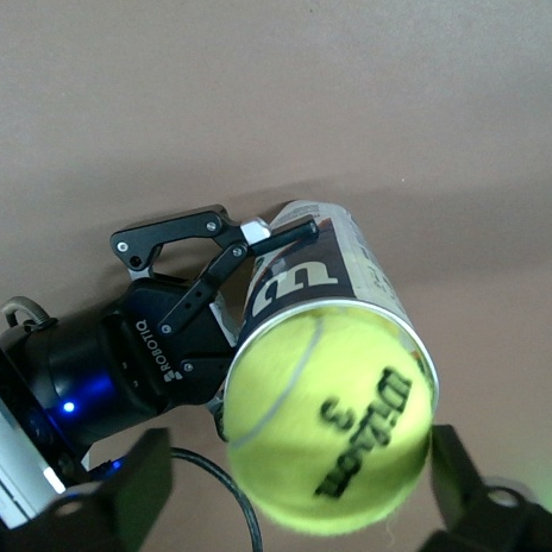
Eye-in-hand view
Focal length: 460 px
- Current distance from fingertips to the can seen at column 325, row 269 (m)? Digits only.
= 0.063
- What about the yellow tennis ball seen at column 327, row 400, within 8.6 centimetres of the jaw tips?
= yes
